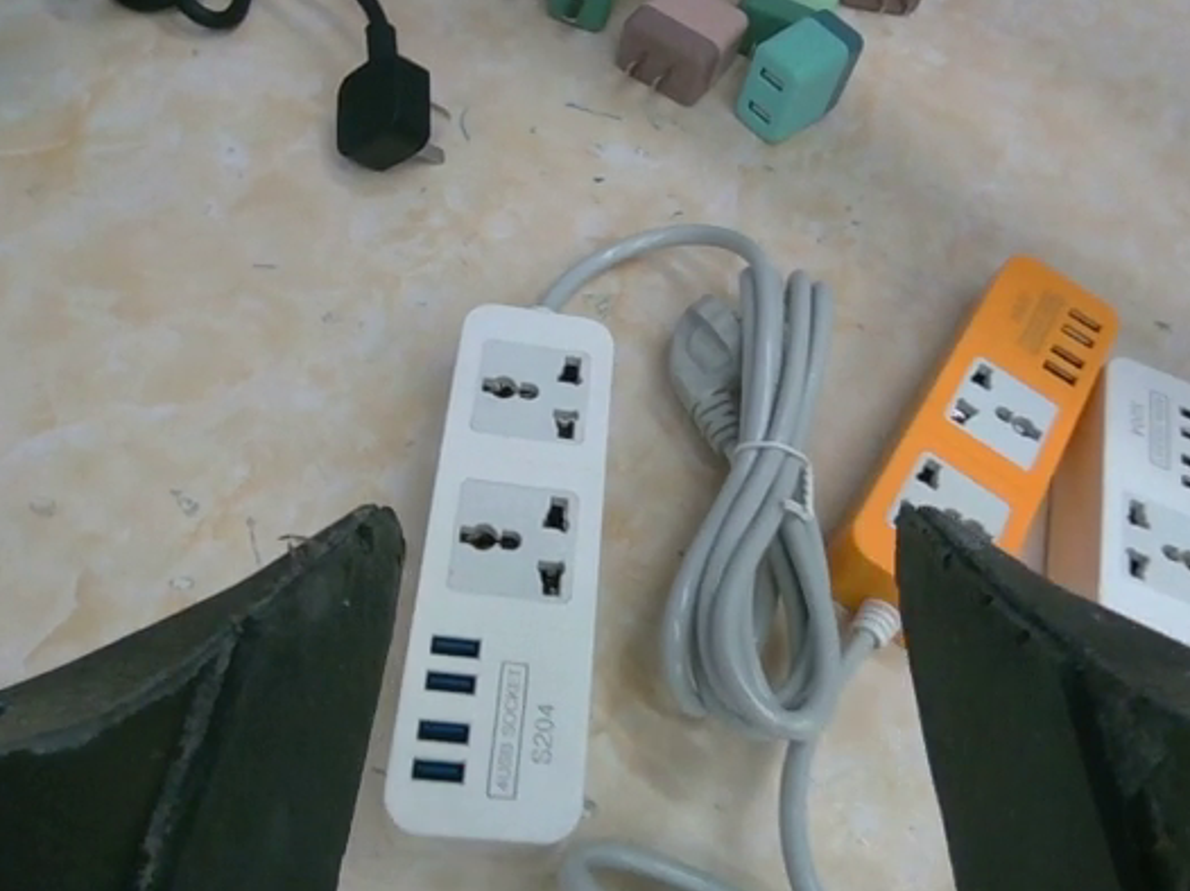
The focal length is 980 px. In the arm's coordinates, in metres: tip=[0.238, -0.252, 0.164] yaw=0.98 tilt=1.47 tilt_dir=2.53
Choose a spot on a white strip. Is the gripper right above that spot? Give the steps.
White strip: at (510, 564)
Spot straight below the gripper: (562, 741)
Error right in the picture ~ -0.017 m
Error up in the picture ~ 0.047 m
Picture right, in the arm's axes = (cos(yaw), sin(yaw)) = (cos(0.98), sin(0.98)) = (0.557, 0.830)
Picture up, in the arm's axes = (-sin(yaw), cos(yaw)) = (-0.830, 0.557)
Move = error right * picture right + error up * picture up = -0.017 * (0.557, 0.830) + 0.047 * (-0.830, 0.557) = (-0.048, 0.012) m
Target = tip + move = (0.238, -0.252) + (-0.048, 0.012) = (0.190, -0.240) m
Distance to move = sqrt((-0.048)**2 + 0.012**2) = 0.049 m
Lined up (within 0.02 m)? 0.049 >= 0.02, so no
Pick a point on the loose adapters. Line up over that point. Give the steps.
Loose adapters: at (679, 39)
Spot straight below the gripper: (562, 741)
Error right in the picture ~ 0.035 m
Error up in the picture ~ 0.286 m
Picture right, in the arm's axes = (cos(yaw), sin(yaw)) = (cos(0.98), sin(0.98)) = (0.557, 0.830)
Picture up, in the arm's axes = (-sin(yaw), cos(yaw)) = (-0.830, 0.557)
Move = error right * picture right + error up * picture up = 0.035 * (0.557, 0.830) + 0.286 * (-0.830, 0.557) = (-0.218, 0.188) m
Target = tip + move = (0.238, -0.252) + (-0.218, 0.188) = (0.020, -0.064) m
Distance to move = sqrt((-0.218)**2 + 0.188**2) = 0.288 m
Lined up before moving (within 0.02 m)? 0.288 >= 0.02, so no
